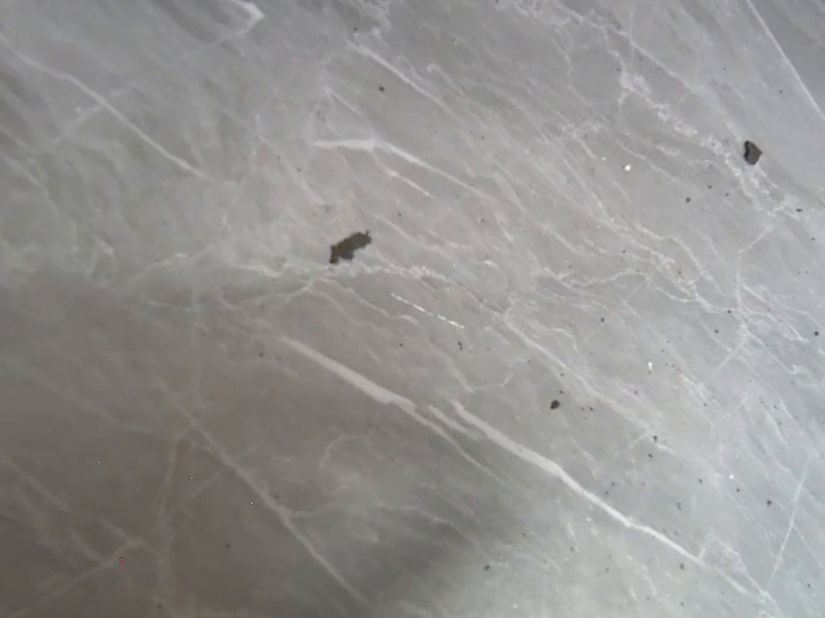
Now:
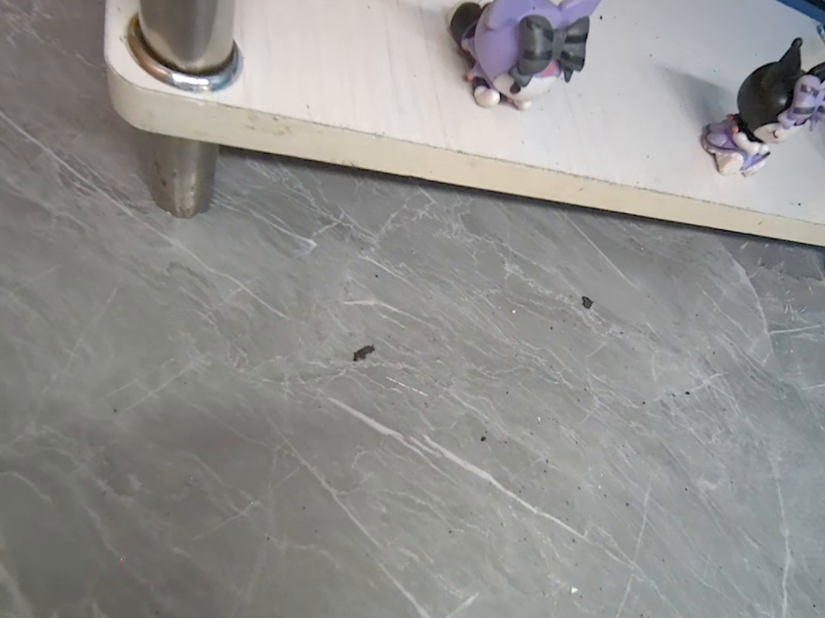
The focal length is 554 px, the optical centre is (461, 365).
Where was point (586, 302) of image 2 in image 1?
[750, 153]
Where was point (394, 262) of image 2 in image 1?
[417, 61]
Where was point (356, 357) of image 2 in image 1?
[335, 255]
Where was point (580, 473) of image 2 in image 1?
[704, 455]
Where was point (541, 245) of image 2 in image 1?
[687, 39]
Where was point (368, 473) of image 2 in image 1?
[350, 475]
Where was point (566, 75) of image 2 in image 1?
out of view
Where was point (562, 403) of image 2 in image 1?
[690, 337]
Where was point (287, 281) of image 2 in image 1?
[199, 94]
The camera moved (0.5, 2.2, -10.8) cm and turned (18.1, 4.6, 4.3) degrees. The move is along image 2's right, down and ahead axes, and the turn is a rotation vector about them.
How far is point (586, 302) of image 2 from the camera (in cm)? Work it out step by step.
Match in image 1: (750, 153)
Lens distortion: small, but non-square pixels can throw off triangulation
Depth: about 29.8 cm
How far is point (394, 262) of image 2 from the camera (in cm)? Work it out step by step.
Match in image 1: (417, 61)
Lens distortion: small, but non-square pixels can throw off triangulation
Depth: about 25.4 cm
